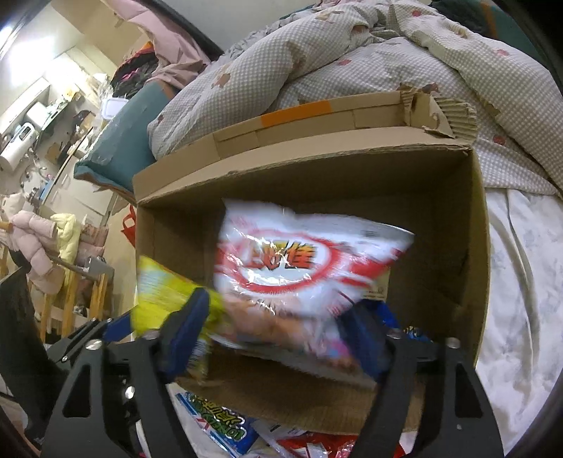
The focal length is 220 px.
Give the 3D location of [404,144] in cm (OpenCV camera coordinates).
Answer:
(7.2, -4.9, 9.5)

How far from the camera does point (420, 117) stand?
158 millimetres

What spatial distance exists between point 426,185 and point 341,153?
0.322ft

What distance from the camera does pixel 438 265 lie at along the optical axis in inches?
6.10

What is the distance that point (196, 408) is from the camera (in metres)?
0.168

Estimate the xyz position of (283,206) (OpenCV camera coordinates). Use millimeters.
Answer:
(11, -30, 232)

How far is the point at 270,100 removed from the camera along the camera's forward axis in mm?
327

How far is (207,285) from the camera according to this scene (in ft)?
0.887

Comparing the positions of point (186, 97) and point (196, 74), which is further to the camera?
point (196, 74)

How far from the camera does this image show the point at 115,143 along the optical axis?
40.4cm

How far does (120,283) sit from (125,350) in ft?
5.505

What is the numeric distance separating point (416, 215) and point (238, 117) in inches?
12.20

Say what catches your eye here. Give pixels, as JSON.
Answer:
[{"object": "large white-and-red crinkly snack bag", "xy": [302, 260]}]

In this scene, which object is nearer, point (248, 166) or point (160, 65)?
point (248, 166)

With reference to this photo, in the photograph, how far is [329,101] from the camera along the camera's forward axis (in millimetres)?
239

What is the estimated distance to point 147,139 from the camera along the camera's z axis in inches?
20.20

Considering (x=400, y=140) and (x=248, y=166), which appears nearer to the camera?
(x=400, y=140)

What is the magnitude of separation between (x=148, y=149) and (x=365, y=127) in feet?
1.847
